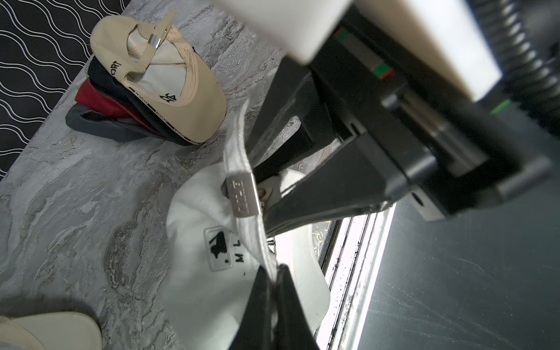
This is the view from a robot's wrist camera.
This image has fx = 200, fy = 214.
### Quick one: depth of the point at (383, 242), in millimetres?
About 377 millimeters.

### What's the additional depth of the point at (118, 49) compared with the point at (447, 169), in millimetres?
That's about 253 millimeters.

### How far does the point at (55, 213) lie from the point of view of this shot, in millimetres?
Looks like 410 millimeters.

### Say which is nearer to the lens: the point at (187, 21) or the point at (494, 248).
That would be the point at (494, 248).

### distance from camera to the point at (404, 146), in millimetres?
I'd estimate 69 millimeters.

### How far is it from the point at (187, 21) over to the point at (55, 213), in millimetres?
roughly 519 millimeters

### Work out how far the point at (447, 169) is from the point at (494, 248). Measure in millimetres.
~483 millimeters

